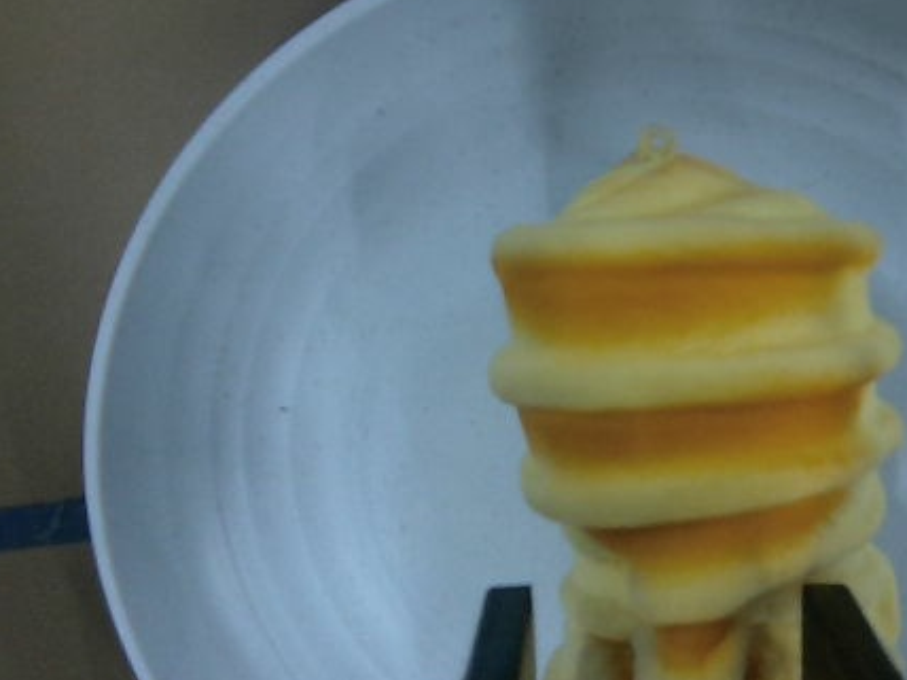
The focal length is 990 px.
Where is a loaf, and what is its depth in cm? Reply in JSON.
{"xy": [685, 397], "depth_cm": 13.5}
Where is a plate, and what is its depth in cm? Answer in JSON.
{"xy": [335, 376], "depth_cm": 18.9}
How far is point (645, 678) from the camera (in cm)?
14.9
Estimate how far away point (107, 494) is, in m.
0.17
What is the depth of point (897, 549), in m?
0.19
